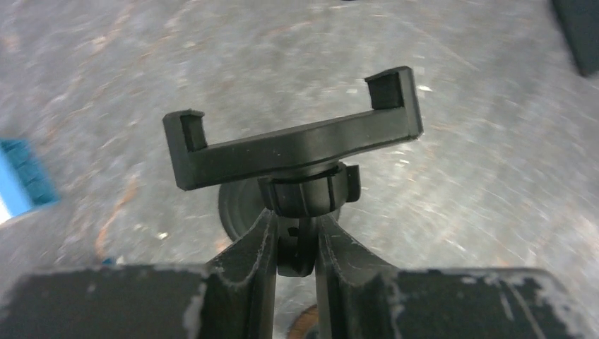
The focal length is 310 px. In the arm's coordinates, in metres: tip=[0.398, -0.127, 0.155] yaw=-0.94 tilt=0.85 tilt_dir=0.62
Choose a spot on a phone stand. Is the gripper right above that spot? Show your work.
Phone stand: pixel (297, 145)
Spot straight below the gripper: (300, 208)
Offset right in the picture ≈ -0.001 m
Offset up in the picture ≈ 0.028 m
Picture right, in the arm's axes = (cos(yaw), sin(yaw)) = (cos(-0.94), sin(-0.94)) = (0.590, -0.808)
Picture up, in the arm's axes = (-sin(yaw), cos(yaw)) = (0.808, 0.590)
Move = offset right * picture right + offset up * picture up = -0.001 * (0.590, -0.808) + 0.028 * (0.808, 0.590) = (0.022, 0.017) m
Goal = tip + move = (0.398, -0.127) + (0.022, 0.017) = (0.420, -0.110) m
Distance to move = sqrt(0.022^2 + 0.017^2) = 0.028 m
Lined up (within 0.02 m)? 0.028 >= 0.02, so no
